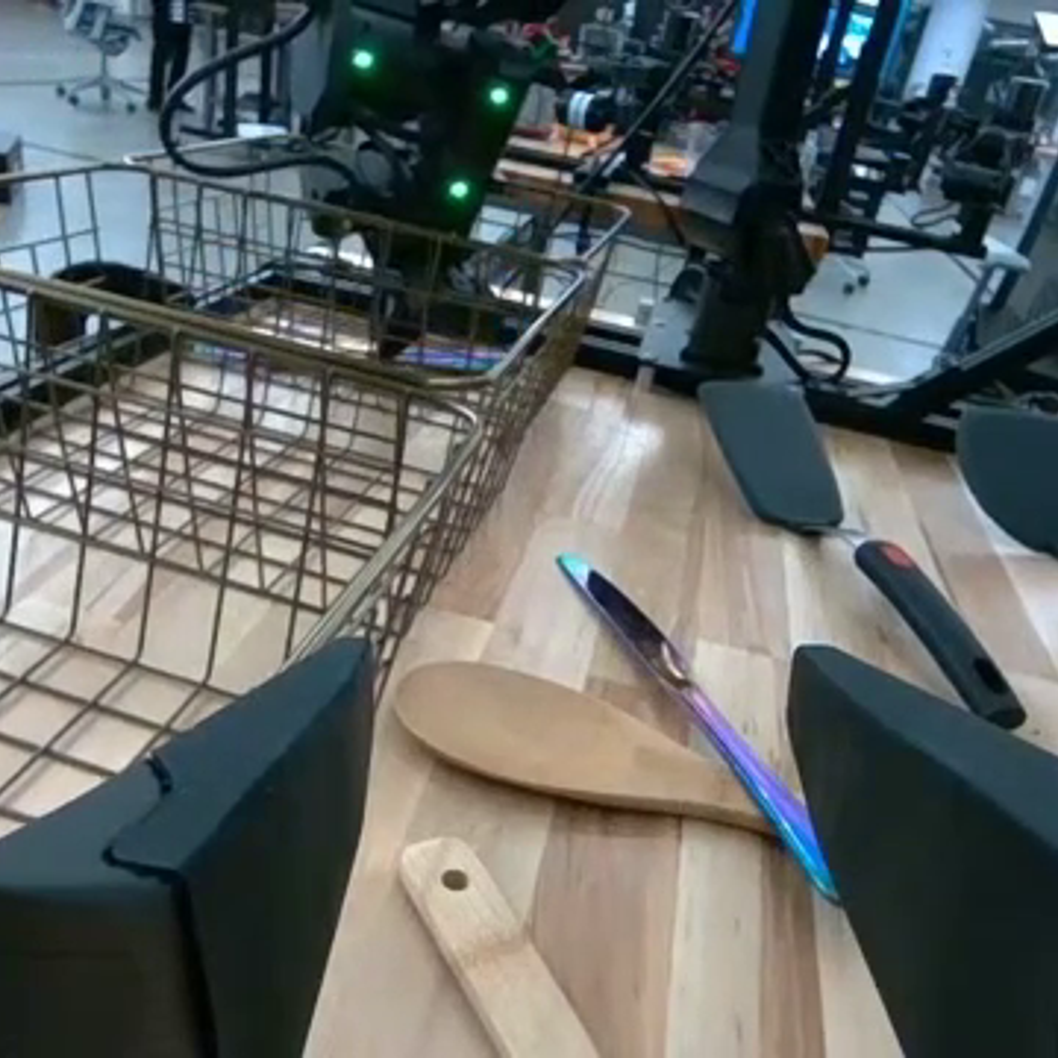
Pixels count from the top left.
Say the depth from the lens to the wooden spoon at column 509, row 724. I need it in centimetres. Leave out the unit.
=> 35.9
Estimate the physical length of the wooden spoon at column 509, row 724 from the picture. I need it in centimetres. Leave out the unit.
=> 13.9
